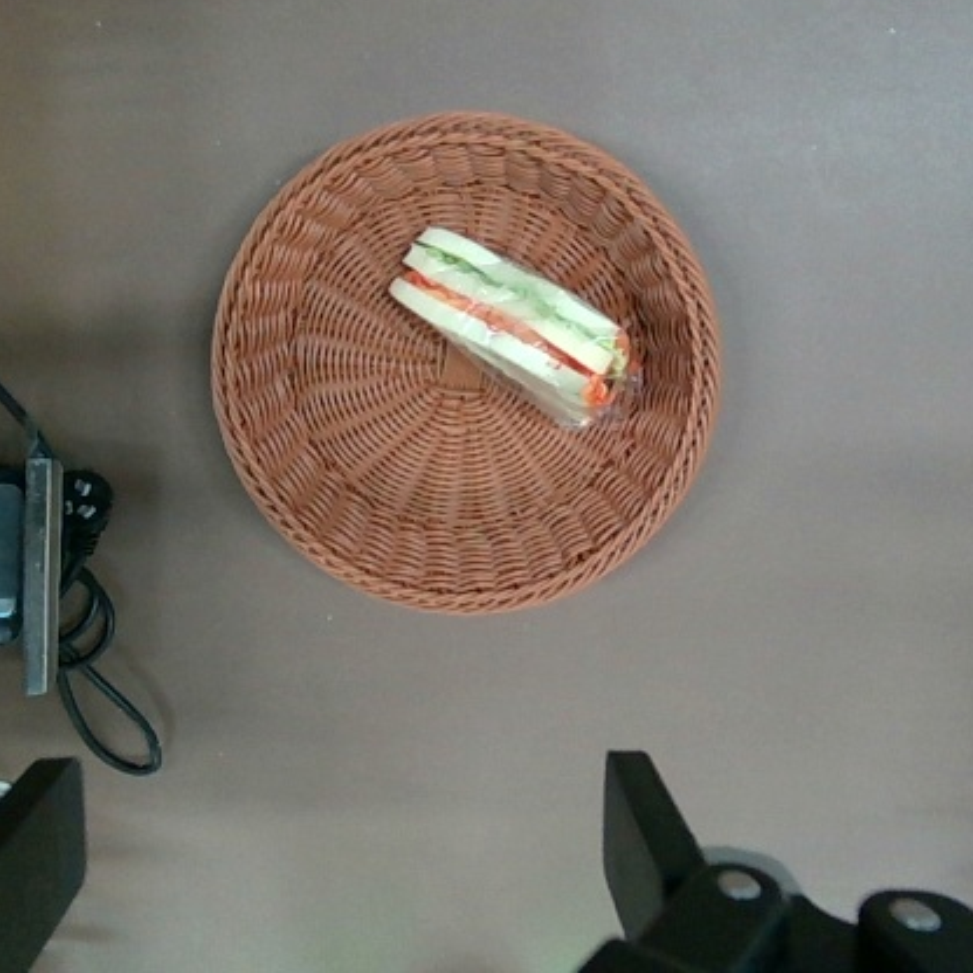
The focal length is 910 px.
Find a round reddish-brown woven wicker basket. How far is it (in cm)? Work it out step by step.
Pixel: (405, 471)
Endpoints: (214, 362), (719, 362)
Span in pixels = 719 - 214 = 505 px
Real span ≈ 29.0 cm
Distance from the camera = focal length · real span / span in pixels = 910 · 29.0 / 505 = 52.3 cm
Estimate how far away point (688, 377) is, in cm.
52.8
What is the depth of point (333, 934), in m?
0.681
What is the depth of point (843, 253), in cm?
55.3
